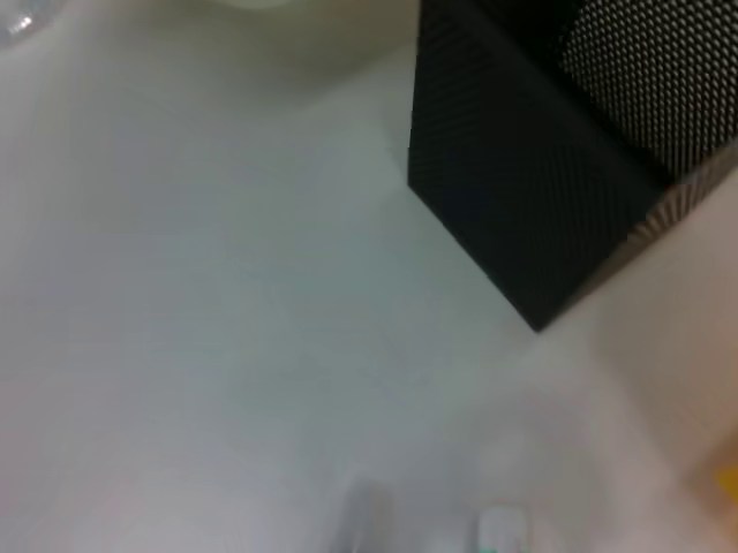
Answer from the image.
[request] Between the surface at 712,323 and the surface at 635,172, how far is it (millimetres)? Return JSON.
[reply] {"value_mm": 122}
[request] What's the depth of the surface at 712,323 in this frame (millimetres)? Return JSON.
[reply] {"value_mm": 234}
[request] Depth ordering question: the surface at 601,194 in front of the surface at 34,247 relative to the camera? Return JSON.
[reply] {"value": true}
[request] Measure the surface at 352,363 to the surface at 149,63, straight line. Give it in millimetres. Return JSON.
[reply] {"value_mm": 138}
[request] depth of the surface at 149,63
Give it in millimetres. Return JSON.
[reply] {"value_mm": 264}
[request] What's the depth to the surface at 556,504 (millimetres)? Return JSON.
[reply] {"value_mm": 215}
